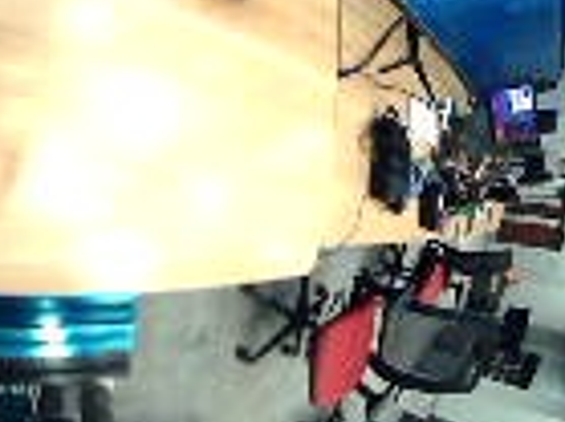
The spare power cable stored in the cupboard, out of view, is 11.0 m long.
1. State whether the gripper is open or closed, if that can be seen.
I can't tell whether the gripper is open or closed, because its jaws aren't clearly visible in the photo.
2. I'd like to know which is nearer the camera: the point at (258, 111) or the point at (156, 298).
point at (258, 111)
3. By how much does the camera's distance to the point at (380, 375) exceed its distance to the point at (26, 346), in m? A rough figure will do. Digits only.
1.2
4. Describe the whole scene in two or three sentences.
A light wooden tabletop with bright glare fills the upper left of the view. To the right is a cluttered work surface with dark items on it and a lit screen in the background. Office chairs, with red and dark parts, stand on a grey floor below.
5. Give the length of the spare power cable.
11.0 m
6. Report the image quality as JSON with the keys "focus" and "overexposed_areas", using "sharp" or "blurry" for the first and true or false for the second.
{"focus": "blurry", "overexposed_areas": true}
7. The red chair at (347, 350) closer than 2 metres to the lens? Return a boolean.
true
